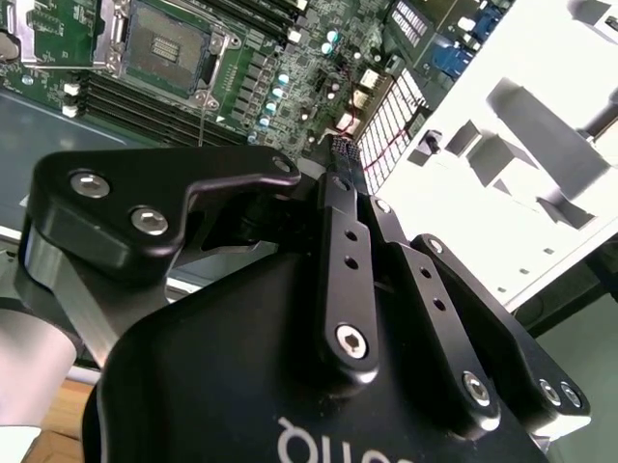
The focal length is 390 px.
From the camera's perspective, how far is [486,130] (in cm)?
35.5

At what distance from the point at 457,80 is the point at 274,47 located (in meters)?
0.177

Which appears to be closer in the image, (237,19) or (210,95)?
(237,19)

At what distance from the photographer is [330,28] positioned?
0.287 metres

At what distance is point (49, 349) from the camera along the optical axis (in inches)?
15.23

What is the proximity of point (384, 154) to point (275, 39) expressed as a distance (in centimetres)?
14.1

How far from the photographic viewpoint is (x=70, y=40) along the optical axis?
296 mm

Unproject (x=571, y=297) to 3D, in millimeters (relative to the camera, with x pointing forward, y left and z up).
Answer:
(1780, -1242, -318)

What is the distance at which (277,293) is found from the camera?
82 mm

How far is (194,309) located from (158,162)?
39 millimetres

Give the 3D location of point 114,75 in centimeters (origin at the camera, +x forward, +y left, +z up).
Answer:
(30.8, 15.6, 12.6)

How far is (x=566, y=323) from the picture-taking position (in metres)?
1.842

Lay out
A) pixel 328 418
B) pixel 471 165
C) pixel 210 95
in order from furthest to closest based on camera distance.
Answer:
pixel 471 165 > pixel 210 95 > pixel 328 418

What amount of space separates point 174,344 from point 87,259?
26 mm

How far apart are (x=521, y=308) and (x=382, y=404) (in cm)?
211.4

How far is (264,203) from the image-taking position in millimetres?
114

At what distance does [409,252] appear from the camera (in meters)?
0.109

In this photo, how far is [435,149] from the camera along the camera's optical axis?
183 millimetres

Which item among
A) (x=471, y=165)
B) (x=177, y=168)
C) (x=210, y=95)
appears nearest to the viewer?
(x=177, y=168)

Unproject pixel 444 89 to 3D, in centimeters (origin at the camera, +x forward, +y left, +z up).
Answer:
(20.4, -7.4, 7.6)

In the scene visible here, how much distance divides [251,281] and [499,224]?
0.422 metres

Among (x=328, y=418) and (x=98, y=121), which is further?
(x=98, y=121)
